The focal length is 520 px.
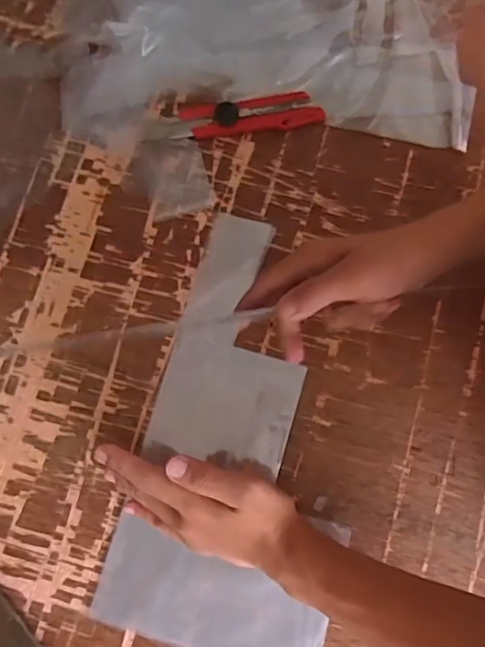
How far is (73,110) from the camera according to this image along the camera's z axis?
0.534m

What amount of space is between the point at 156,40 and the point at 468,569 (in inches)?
21.80

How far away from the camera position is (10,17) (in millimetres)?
580

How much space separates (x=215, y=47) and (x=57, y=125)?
0.171 metres

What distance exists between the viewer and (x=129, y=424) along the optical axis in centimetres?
45.7

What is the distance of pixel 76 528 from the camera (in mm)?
441

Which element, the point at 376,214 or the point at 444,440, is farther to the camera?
the point at 376,214

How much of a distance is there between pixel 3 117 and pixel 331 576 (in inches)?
20.24

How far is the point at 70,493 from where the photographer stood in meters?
0.450

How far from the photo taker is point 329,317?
38.0cm

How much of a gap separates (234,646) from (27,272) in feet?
1.211

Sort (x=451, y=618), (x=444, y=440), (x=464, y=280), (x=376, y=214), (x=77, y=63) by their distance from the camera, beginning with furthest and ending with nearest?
1. (x=77, y=63)
2. (x=376, y=214)
3. (x=444, y=440)
4. (x=464, y=280)
5. (x=451, y=618)

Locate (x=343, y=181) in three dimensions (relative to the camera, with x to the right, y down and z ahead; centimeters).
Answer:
(9.8, -13.2, 48.5)

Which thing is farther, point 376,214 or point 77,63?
point 77,63

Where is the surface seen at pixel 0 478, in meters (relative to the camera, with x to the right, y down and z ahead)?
(-0.202, 0.134, 0.464)

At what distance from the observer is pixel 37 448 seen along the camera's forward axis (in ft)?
1.519

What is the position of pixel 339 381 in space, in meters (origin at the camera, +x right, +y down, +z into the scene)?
(0.087, 0.052, 0.439)

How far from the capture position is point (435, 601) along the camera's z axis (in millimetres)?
318

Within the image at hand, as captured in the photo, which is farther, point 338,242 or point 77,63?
point 77,63

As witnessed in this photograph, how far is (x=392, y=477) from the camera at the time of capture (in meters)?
0.413

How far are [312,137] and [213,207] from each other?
11.6 centimetres

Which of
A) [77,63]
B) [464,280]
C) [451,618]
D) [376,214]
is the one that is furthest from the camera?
[77,63]

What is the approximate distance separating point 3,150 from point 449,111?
43.0 cm
